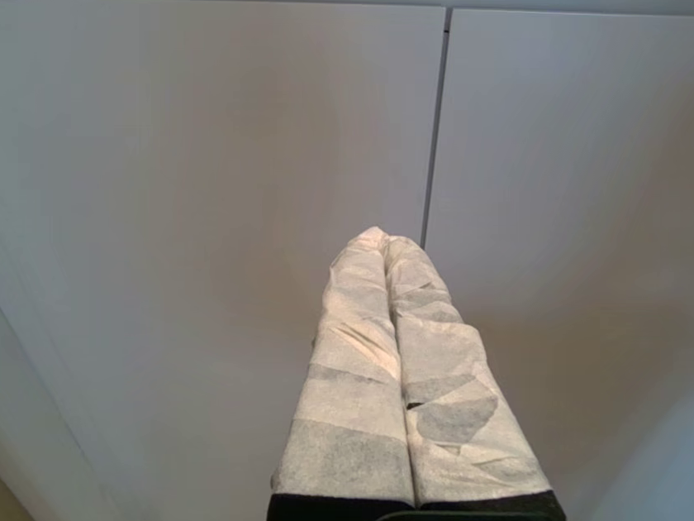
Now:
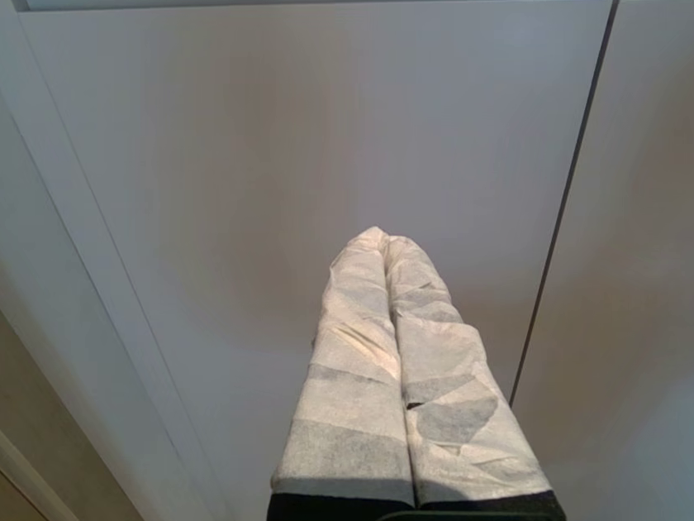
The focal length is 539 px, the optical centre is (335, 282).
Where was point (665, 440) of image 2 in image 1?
[558, 456]
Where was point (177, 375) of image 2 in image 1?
[78, 369]
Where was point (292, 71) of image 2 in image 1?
[157, 66]
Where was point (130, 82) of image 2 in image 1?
[4, 70]
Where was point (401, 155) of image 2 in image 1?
[271, 155]
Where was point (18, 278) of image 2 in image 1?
out of view
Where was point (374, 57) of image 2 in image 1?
[233, 56]
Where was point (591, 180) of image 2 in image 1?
[456, 188]
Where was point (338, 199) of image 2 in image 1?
[215, 197]
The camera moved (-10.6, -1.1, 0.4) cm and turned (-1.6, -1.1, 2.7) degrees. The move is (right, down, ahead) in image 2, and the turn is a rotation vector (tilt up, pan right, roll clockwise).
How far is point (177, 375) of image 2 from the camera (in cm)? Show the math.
Same point in image 1: (78, 369)
Lens distortion: small
With the camera's turn undone = (78, 369) rotated by (1.6, 1.1, -2.7) degrees = (96, 365)
Shift in x = 96 - 177 = -81 px
Pixels from centre = 96 - 335 = -239 px
Depth = (focal length · move right - pixels from centre · move ahead) / shift = (539 · (-10.6) - (-239) · 0.4) / (-81) = (-5713.4 - (-95.6)) / (-81) = -5617.8 / (-81) = 69.4 cm
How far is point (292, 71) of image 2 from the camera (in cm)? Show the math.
Same point in image 1: (157, 66)
Lens distortion: small
With the camera's turn undone = (157, 66) rotated by (1.6, 1.1, -2.7) degrees = (156, 58)
Shift in x = 156 - 292 = -136 px
Pixels from centre = 156 - 335 = -179 px
Depth = (focal length · move right - pixels from centre · move ahead) / shift = (539 · (-10.6) - (-179) · 0.4) / (-136) = (-5713.4 - (-71.6)) / (-136) = -5641.8 / (-136) = 41.5 cm
